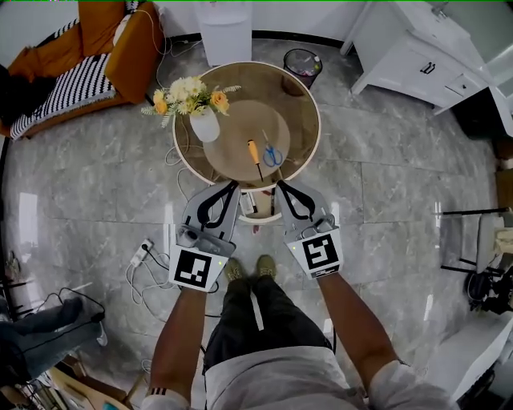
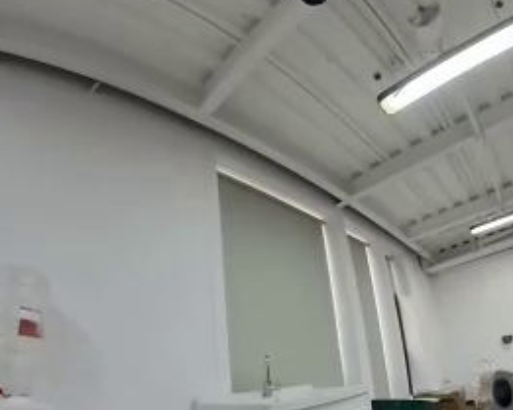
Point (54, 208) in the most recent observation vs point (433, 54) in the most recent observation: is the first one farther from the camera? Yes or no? No
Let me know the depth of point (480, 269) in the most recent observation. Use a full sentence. Point (480, 269) in the most recent observation has a depth from the camera of 4.44 m.
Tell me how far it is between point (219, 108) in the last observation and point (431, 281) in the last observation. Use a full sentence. A straight line from point (219, 108) in the last observation to point (431, 281) in the last observation would be 4.77 m long.
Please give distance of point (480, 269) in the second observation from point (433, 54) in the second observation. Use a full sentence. The real-world distance between point (480, 269) in the second observation and point (433, 54) in the second observation is approximately 4.09 m.
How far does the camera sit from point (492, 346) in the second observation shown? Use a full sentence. Point (492, 346) in the second observation shown is at a depth of 3.79 m.
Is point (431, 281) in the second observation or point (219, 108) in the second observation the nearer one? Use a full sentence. Of the two, point (431, 281) in the second observation and point (219, 108) in the second observation, the one nearest the camera is point (219, 108) in the second observation.
